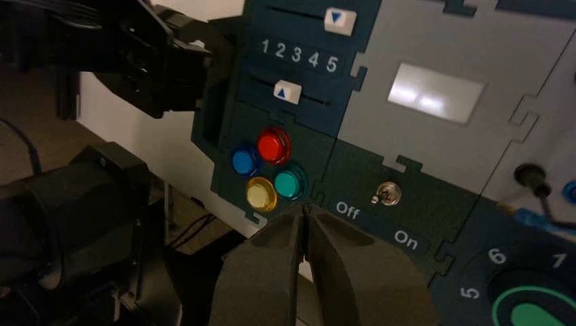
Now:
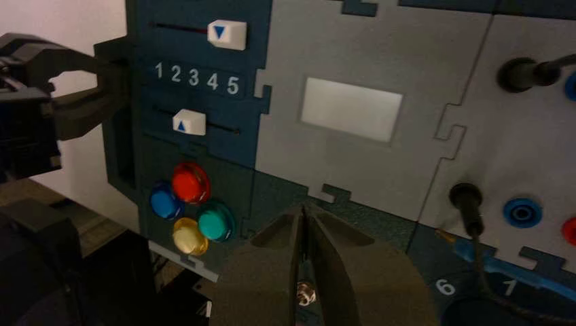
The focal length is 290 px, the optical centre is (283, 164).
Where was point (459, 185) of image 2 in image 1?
[525, 164]
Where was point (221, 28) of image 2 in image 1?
[337, 14]
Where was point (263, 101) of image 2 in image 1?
[357, 80]
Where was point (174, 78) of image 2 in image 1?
[278, 54]
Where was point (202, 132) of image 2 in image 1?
[296, 102]
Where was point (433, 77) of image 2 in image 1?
[516, 71]
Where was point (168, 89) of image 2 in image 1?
[270, 62]
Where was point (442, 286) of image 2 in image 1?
[494, 255]
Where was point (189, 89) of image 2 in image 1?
[290, 64]
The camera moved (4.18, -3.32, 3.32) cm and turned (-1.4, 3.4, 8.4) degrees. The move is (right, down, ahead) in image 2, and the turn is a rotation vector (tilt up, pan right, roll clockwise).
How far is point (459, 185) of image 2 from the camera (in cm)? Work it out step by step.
In image 1: (525, 164)
Lens distortion: small
Without the rotation = (525, 164) rotated by (1.4, -3.4, -8.4) degrees = (495, 125)
Parallax in y = 125 - 185 = -60 px
Pixels from centre = 125 - 164 = -39 px
Depth = (focal length × move down - pixels from centre × move ahead) / parallax = (290 × (-3.32) - (-39) × 3.32) / (-60) = (-962.8 - (-129.48)) / (-60) = -833.32 / (-60) = 13.9 cm
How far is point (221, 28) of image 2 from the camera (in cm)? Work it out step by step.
In image 1: (337, 14)
Lens distortion: small
Without the rotation = (337, 14) rotated by (1.4, -3.4, -8.4) degrees = (297, 1)
Parallax in x = 297 - 221 = 76 px
Pixels from centre = 297 - 283 = 14 px
Depth = (focal length × move right - pixels from centre × move ahead) / parallax = (290 × 4.18 - 14 × 3.32) / 76 = (1212.2 - 46.48) / 76 = 1165.72 / 76 = 15.3 cm
